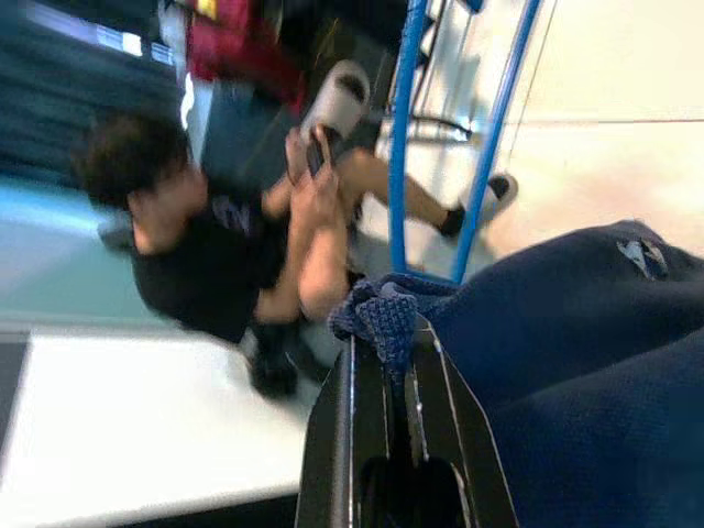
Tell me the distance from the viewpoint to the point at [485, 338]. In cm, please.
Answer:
11.6cm.
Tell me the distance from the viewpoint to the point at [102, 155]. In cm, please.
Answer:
80.7cm.
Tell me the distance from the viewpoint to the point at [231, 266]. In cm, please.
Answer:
98.6cm.
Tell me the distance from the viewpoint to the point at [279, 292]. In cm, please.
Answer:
100.1cm.
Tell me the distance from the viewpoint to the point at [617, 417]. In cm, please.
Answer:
9.8cm.
